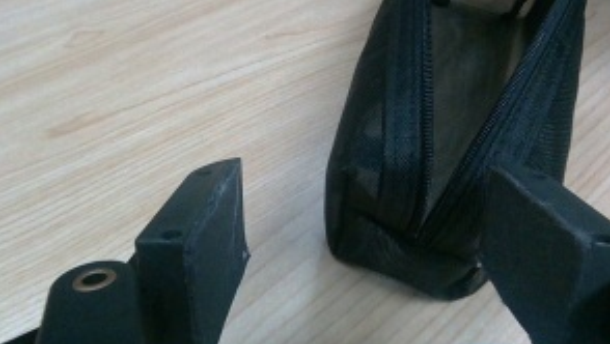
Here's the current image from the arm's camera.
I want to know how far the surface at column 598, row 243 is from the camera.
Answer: 0.066 meters.
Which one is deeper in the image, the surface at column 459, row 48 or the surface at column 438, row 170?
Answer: The surface at column 459, row 48.
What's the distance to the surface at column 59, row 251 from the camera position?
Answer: 0.167 meters.
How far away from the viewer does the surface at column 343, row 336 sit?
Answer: 0.151 meters.
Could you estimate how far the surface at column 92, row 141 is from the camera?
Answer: 0.200 meters.
